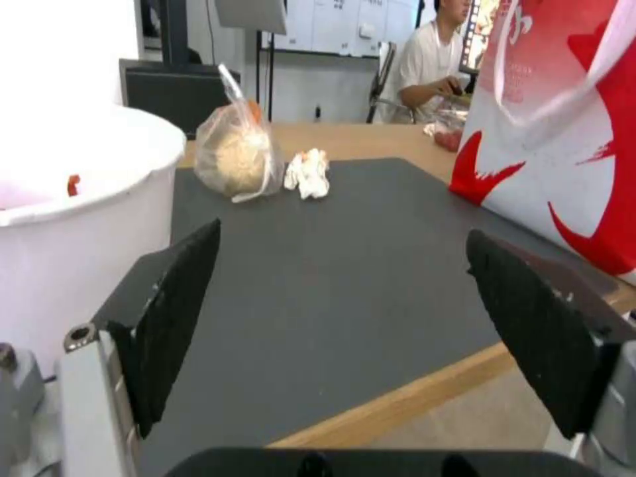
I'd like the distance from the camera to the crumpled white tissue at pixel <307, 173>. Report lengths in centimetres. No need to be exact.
48 cm.
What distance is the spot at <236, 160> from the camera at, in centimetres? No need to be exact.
39 cm.
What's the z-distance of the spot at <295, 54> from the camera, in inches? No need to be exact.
121 in.
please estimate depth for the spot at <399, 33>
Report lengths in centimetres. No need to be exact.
325 cm.
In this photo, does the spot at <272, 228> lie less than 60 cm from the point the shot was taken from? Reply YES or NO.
YES.
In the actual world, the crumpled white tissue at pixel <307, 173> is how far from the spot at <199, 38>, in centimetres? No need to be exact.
267 cm.
